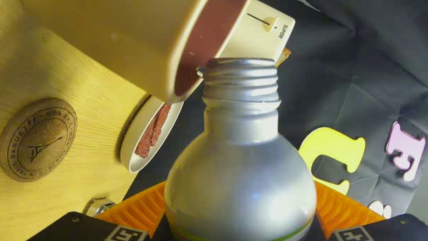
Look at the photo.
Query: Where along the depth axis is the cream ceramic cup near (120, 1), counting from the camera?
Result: 5.1 centimeters
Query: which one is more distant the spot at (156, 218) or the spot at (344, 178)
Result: The spot at (344, 178)
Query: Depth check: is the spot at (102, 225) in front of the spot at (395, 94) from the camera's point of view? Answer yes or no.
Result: Yes
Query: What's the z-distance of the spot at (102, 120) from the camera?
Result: 22.6 centimeters
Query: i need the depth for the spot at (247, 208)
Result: 7.5 centimeters
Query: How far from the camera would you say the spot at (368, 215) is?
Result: 8.2 centimeters
